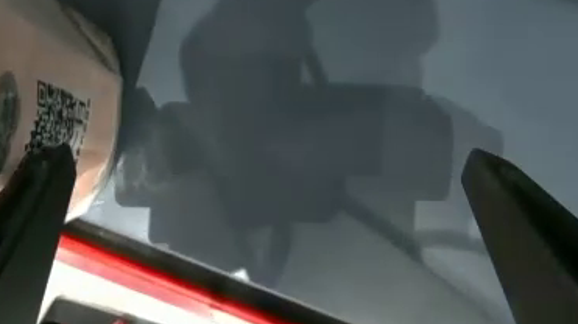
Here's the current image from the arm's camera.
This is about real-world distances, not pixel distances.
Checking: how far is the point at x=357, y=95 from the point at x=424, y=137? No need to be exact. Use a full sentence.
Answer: The distance from the point at x=357, y=95 to the point at x=424, y=137 is 3 centimeters.
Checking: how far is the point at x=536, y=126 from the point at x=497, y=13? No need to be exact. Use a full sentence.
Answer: The distance from the point at x=536, y=126 to the point at x=497, y=13 is 4 centimeters.
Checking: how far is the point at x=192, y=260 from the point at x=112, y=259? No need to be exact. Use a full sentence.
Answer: The distance from the point at x=192, y=260 to the point at x=112, y=259 is 3 centimeters.
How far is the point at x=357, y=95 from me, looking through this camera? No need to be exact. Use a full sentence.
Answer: The camera is separated from the point at x=357, y=95 by 19 centimeters.
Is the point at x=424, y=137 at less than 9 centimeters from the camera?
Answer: no
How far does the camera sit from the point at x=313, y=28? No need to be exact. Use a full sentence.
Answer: From the viewpoint of this photo, the point at x=313, y=28 is 19 centimeters away.
